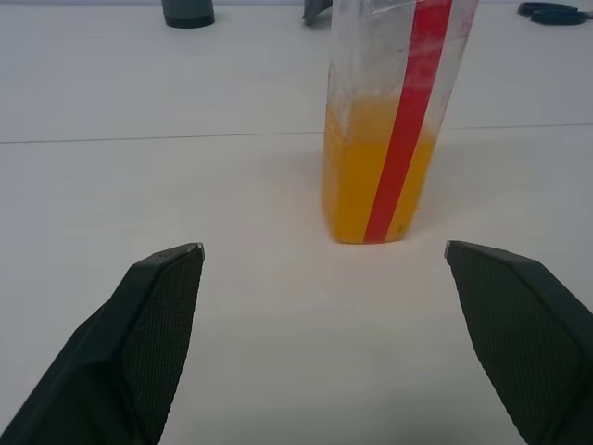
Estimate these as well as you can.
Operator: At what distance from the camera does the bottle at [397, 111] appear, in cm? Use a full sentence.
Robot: In this image, the depth of the bottle at [397, 111] is roughly 14.6 cm.
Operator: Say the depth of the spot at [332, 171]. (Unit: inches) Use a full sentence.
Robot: The spot at [332, 171] lies at roughly 7.0 in from the camera.
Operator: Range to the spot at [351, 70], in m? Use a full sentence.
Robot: The distance from the camera to the spot at [351, 70] is 0.137 m.
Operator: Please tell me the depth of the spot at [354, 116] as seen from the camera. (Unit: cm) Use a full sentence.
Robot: The camera sees the spot at [354, 116] at a depth of 14.7 cm.
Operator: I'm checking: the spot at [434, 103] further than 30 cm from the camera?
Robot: no
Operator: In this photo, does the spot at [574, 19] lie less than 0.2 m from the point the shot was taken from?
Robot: no
